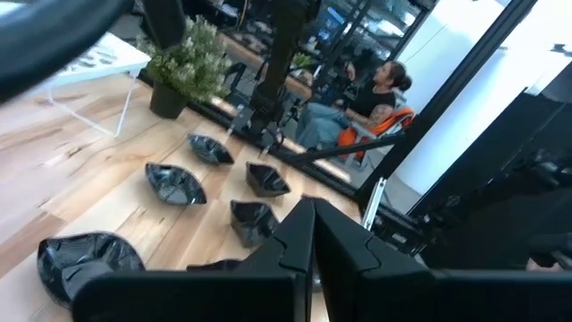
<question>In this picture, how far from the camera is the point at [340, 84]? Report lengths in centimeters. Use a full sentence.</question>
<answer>The estimated depth of the point at [340, 84] from the camera is 267 cm.</answer>
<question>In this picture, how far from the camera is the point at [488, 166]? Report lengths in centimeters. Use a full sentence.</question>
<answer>The estimated depth of the point at [488, 166] from the camera is 236 cm.</answer>
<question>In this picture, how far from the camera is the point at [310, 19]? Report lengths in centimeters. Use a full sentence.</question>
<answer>The estimated depth of the point at [310, 19] from the camera is 57 cm.</answer>
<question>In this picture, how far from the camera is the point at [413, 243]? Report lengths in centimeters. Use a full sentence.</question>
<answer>The estimated depth of the point at [413, 243] from the camera is 86 cm.</answer>
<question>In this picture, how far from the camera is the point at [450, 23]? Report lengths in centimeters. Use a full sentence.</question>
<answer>The estimated depth of the point at [450, 23] from the camera is 357 cm.</answer>
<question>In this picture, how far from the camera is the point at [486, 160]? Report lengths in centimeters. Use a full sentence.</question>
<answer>The estimated depth of the point at [486, 160] from the camera is 241 cm.</answer>
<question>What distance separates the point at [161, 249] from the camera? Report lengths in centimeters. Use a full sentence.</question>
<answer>The distance between the lens and the point at [161, 249] is 38 cm.</answer>
